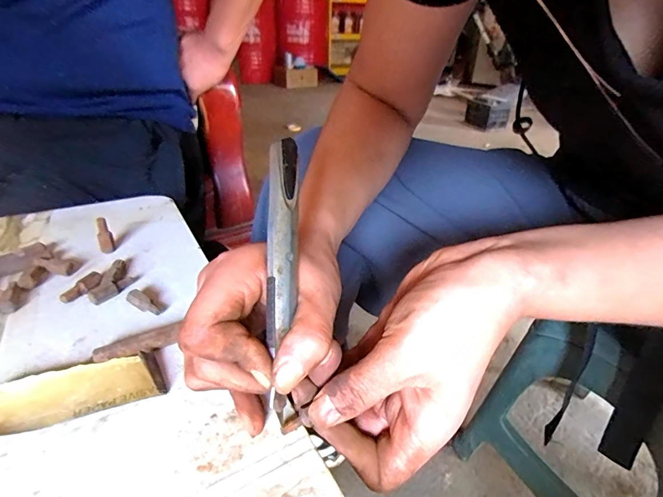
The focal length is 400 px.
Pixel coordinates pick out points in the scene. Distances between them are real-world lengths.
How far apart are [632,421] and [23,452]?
0.496 meters

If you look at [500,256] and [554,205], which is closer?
[500,256]

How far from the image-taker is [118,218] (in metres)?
0.389

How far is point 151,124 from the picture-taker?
0.636 m

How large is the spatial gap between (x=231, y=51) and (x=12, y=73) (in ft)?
1.097

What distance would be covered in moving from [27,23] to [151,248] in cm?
45.1

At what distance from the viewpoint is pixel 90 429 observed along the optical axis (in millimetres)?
195

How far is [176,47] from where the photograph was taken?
0.702 m

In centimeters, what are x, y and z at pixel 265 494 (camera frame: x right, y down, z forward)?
(-2.9, 10.7, 17.2)

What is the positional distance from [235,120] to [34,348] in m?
0.674

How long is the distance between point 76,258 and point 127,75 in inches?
17.28

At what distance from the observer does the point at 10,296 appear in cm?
26.5

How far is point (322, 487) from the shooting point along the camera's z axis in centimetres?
17.5

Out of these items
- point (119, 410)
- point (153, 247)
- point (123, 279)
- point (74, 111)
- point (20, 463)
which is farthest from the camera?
point (74, 111)

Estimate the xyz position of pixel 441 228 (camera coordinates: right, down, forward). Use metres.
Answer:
(0.125, -0.022, 0.448)

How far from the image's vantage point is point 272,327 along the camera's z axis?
19.2 cm

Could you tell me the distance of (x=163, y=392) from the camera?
21.3cm

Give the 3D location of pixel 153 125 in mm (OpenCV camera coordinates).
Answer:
(-287, -198, 638)

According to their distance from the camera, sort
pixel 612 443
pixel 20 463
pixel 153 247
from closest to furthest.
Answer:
pixel 20 463 → pixel 153 247 → pixel 612 443

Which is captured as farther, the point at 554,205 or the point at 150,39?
the point at 150,39

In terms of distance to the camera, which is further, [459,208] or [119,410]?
[459,208]

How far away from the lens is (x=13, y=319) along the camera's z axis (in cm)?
25.8

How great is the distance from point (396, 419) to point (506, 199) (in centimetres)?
32.8
